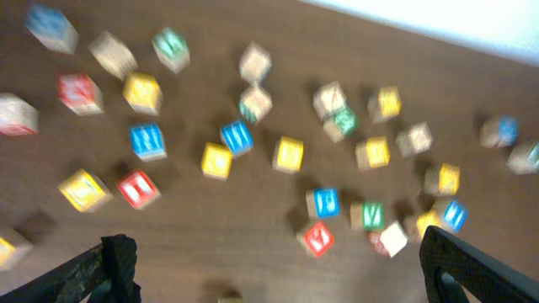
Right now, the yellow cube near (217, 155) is 24.3 centimetres from the gripper tips.
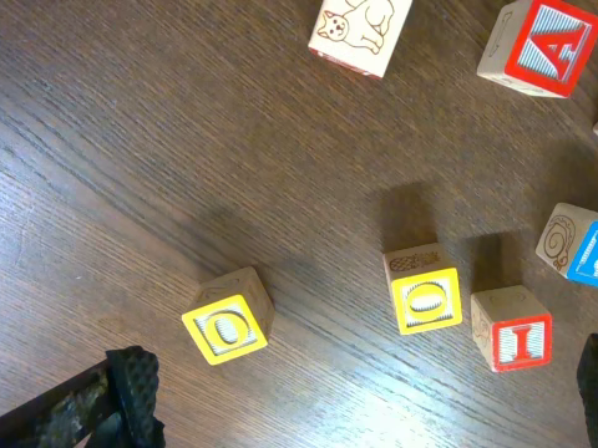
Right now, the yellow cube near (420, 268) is 9.9 centimetres from the gripper tips.
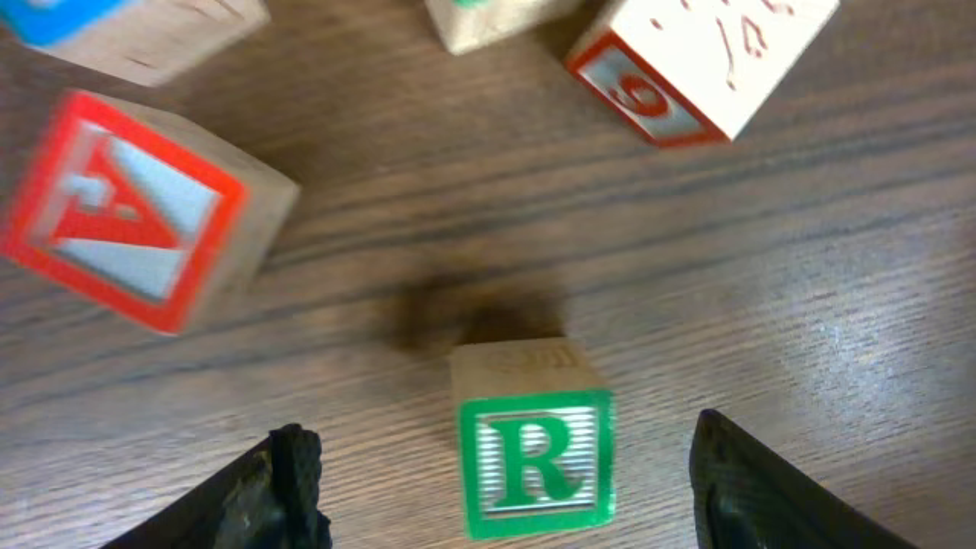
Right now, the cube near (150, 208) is 7.3 centimetres from the gripper tips.
